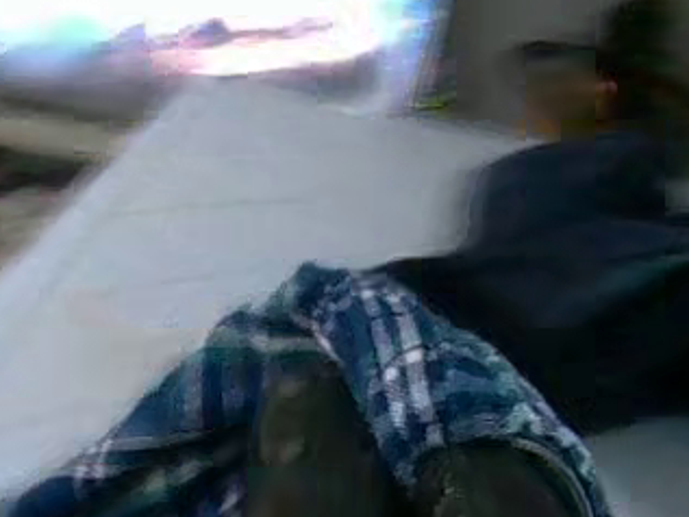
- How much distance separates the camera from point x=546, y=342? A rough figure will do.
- about 41cm
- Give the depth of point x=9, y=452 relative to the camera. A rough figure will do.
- about 37cm
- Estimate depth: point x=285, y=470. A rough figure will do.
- about 7cm
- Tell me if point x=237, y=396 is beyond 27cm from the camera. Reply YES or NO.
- NO
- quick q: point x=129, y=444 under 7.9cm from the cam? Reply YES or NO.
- NO
